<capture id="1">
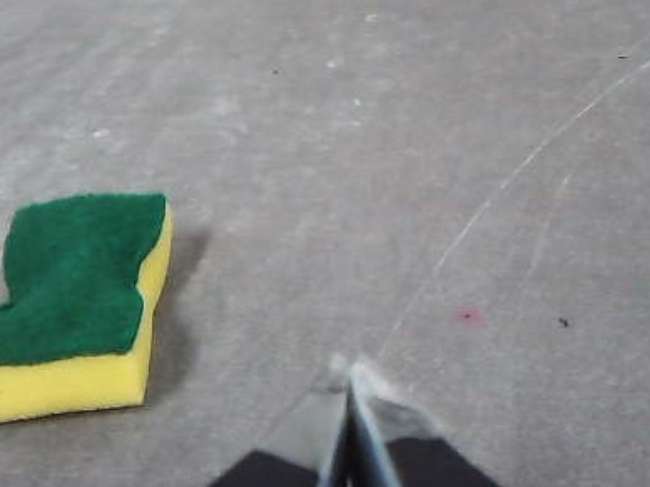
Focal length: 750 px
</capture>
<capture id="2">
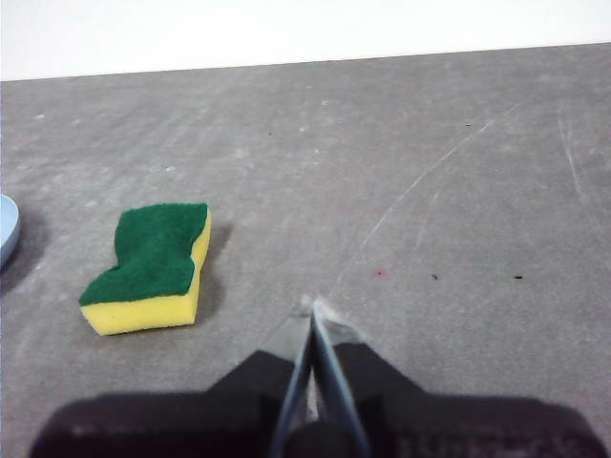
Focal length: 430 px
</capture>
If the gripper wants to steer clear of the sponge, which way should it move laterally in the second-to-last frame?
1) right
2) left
1)

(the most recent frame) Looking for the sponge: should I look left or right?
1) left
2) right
1)

